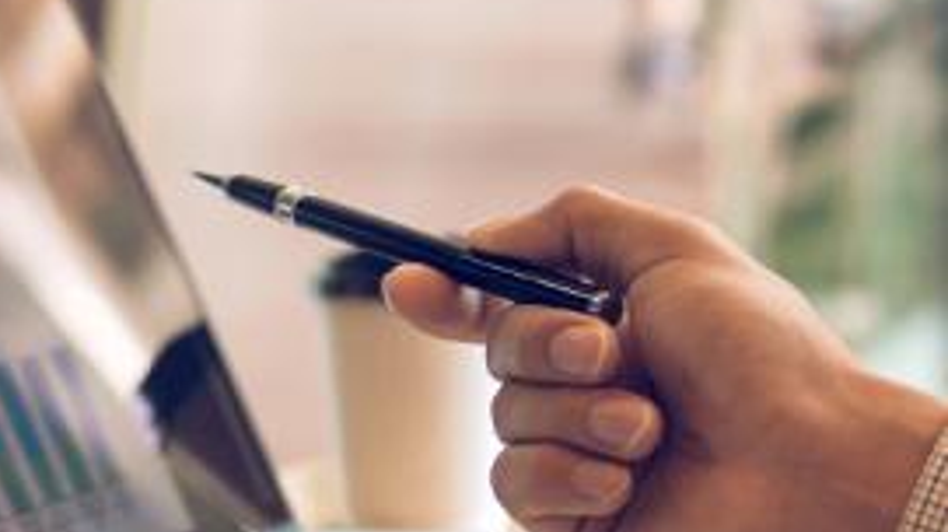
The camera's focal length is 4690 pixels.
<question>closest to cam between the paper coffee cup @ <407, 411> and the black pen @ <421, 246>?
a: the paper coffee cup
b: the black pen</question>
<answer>b</answer>
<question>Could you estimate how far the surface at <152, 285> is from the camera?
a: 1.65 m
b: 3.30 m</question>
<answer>a</answer>
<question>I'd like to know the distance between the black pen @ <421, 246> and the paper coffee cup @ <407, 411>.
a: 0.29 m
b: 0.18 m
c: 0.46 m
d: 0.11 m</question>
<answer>a</answer>
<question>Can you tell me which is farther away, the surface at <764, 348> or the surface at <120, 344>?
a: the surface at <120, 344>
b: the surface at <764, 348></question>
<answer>a</answer>
